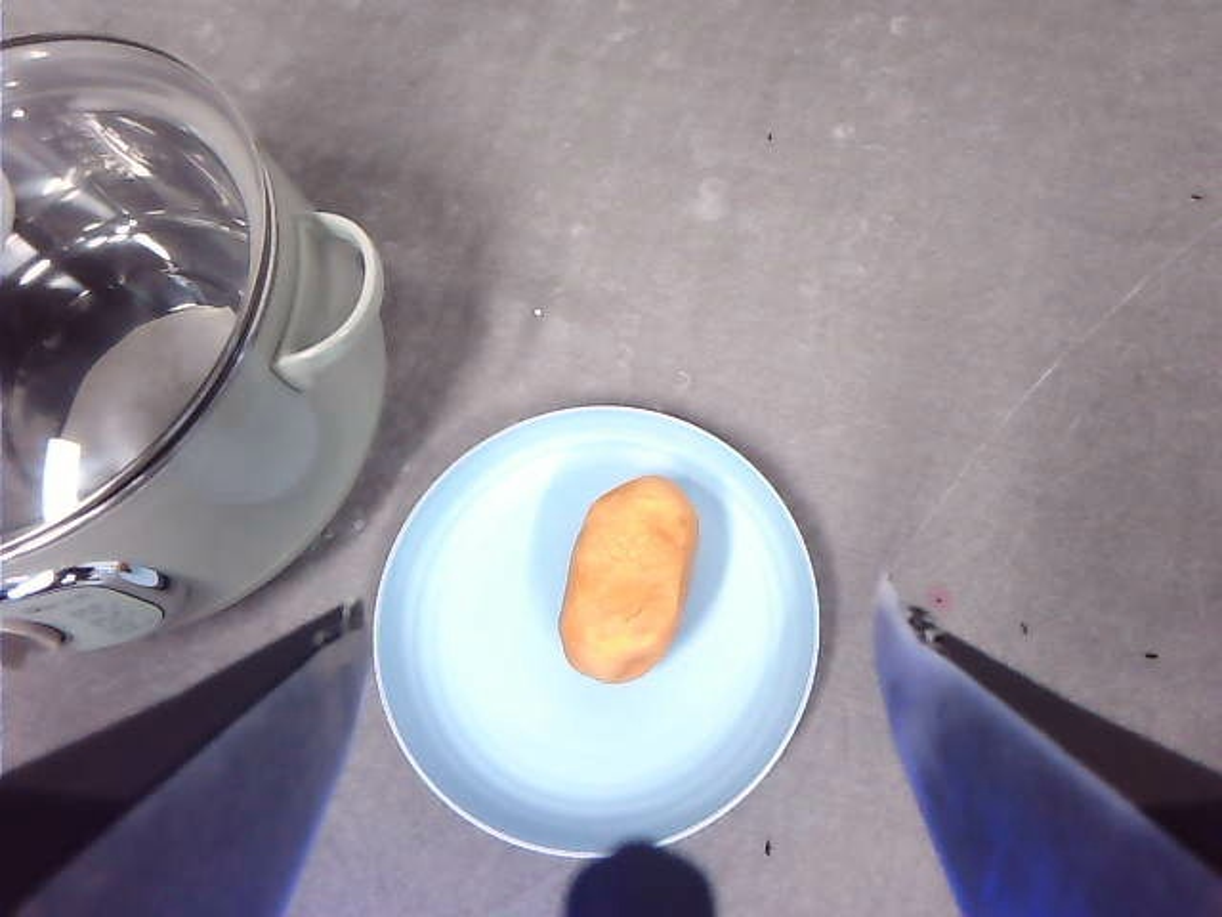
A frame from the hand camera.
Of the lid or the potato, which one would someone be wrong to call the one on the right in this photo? The lid
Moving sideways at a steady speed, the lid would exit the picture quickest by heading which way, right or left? Left
